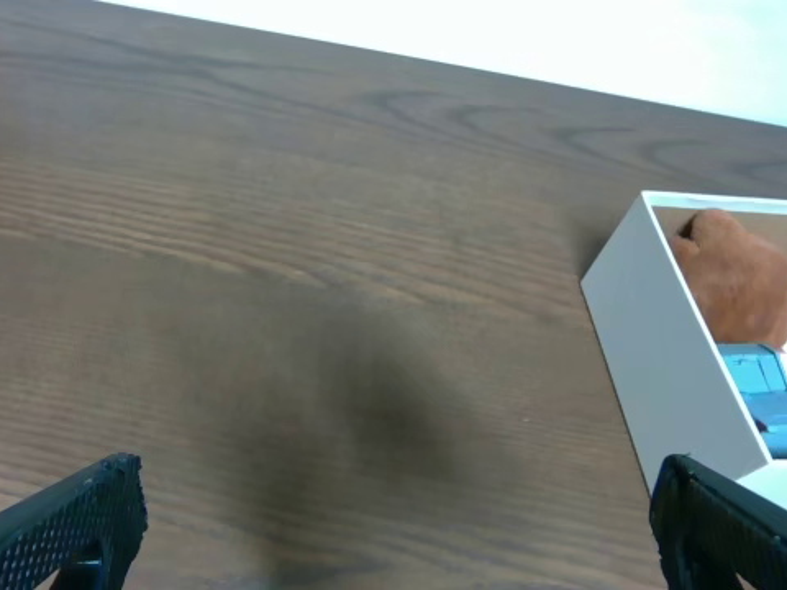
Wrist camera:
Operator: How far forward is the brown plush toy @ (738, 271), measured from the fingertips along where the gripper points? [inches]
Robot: About 9.4 inches along the axis.
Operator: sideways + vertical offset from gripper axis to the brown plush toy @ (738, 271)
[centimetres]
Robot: Move 22.0 centimetres to the right and 6.1 centimetres down.
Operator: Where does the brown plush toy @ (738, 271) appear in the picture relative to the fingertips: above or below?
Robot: In the picture, the brown plush toy @ (738, 271) is above the fingertips.
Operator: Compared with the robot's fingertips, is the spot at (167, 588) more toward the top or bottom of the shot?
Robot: The spot at (167, 588) is closer to the bottom edge than the robot's fingertips.
